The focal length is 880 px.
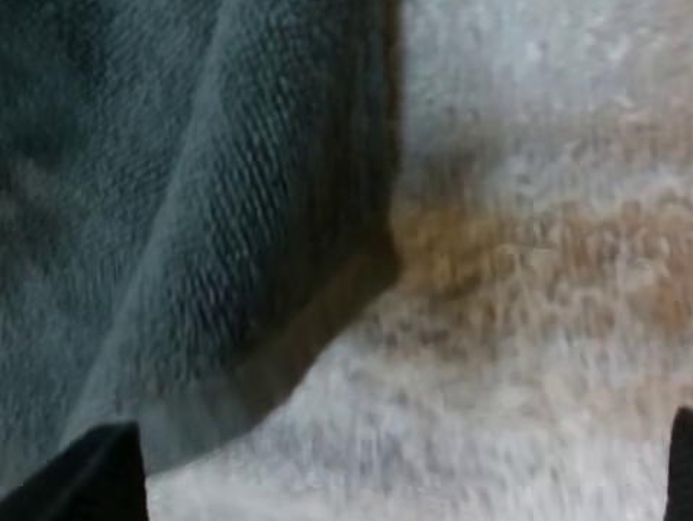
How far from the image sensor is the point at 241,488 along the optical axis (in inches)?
9.30

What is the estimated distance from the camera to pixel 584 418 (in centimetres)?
20.4

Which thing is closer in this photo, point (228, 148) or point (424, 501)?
point (228, 148)

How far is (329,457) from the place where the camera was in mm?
226

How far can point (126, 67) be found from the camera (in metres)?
0.166

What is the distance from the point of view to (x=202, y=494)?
240 millimetres

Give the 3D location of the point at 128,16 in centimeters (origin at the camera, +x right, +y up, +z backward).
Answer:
(-4.0, 4.5, -16.4)

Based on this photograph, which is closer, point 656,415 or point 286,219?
point 286,219

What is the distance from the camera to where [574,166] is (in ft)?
0.635

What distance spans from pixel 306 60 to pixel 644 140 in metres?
0.088

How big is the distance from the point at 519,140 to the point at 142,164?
3.24 inches

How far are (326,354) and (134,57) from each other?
8.9 centimetres

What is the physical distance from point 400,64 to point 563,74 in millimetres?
36

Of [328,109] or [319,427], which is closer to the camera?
[328,109]

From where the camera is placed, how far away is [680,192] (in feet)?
0.617

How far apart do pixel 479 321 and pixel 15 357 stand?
102 mm

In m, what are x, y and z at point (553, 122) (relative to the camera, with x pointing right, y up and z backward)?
(0.045, 0.030, -0.193)

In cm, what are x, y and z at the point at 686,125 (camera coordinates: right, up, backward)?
(7.1, 2.8, -18.5)

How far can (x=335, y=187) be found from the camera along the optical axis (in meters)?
0.146

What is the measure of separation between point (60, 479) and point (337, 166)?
0.278ft

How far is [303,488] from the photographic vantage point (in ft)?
0.755
